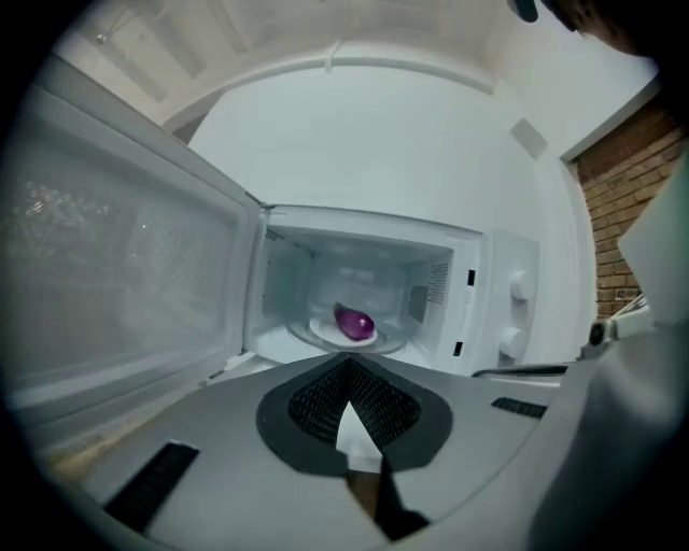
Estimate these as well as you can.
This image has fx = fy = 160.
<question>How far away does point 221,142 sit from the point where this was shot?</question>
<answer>66.5 centimeters.</answer>
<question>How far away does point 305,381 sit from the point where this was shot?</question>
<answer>6.9 centimeters.</answer>
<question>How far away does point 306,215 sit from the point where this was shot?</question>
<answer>21.6 centimeters.</answer>
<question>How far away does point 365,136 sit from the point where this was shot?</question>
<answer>57.5 centimeters.</answer>
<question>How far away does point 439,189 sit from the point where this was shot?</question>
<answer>52.6 centimeters.</answer>
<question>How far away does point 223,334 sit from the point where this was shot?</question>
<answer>16.6 centimeters.</answer>
